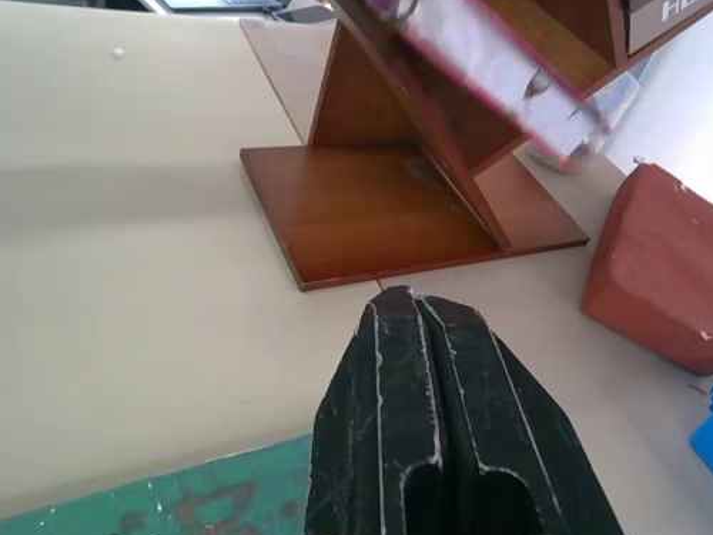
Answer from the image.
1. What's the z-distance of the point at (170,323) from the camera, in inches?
12.7
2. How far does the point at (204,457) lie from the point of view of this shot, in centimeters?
28.1
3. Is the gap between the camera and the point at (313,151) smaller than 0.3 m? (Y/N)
N.
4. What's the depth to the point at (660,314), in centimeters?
41.2
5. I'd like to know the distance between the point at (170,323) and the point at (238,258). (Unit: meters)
0.069
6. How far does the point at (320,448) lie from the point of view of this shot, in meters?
0.065
